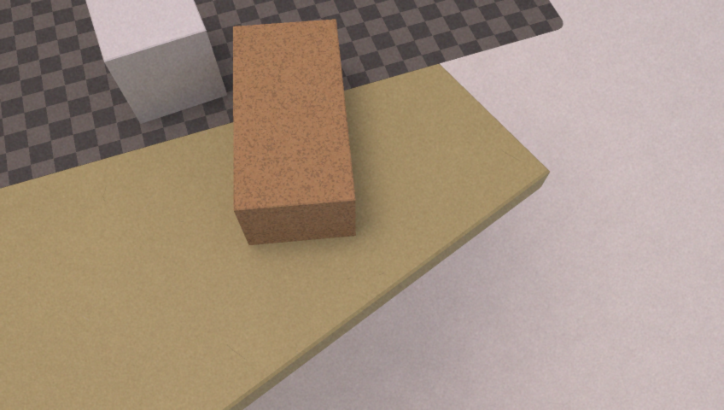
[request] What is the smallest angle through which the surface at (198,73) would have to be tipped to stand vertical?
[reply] 0 deg
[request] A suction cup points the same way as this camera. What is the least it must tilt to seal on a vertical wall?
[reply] 64 deg
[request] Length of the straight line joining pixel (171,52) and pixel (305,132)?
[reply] 0.113 m
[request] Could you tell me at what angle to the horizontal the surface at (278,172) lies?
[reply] 0 deg
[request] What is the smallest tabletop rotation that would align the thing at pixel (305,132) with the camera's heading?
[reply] 7 deg
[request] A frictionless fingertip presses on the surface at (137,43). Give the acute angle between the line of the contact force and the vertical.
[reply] 0 deg
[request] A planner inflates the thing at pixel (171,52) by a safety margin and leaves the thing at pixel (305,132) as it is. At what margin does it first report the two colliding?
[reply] 0.015 m
